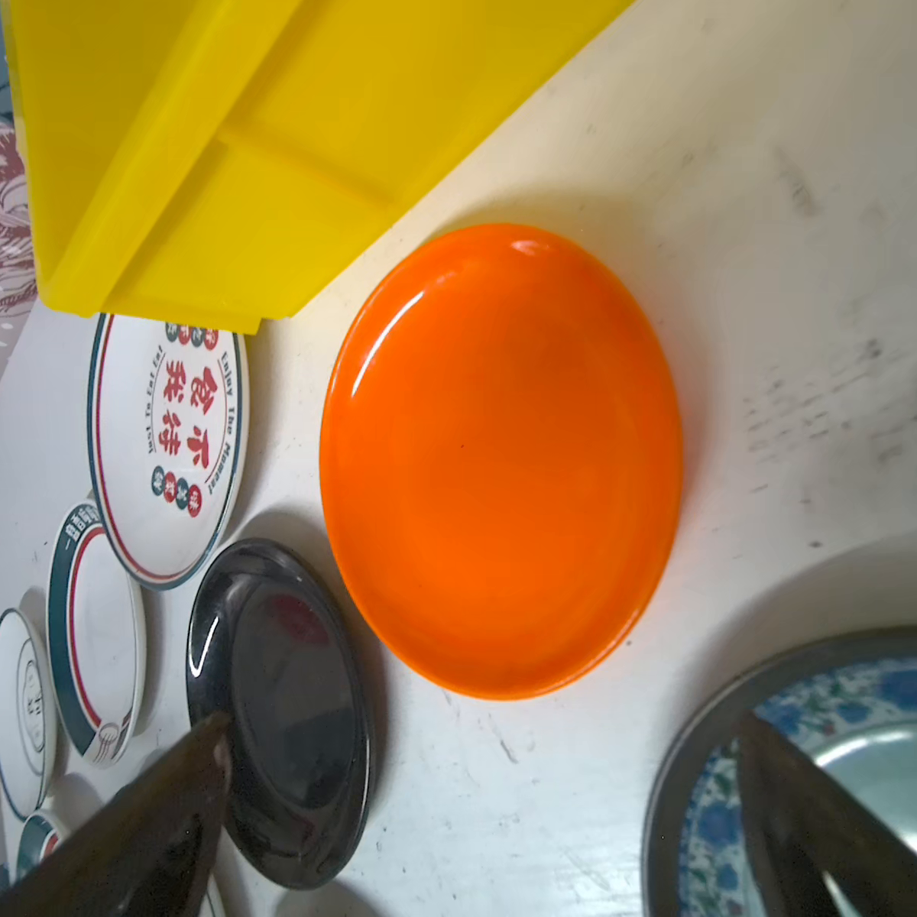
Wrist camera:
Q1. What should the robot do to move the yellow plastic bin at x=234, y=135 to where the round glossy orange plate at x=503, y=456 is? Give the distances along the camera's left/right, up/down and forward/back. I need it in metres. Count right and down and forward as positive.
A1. [0.082, 0.090, 0.032]

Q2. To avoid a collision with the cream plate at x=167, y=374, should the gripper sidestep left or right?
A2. right

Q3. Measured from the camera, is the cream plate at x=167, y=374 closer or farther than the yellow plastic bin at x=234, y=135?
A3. farther

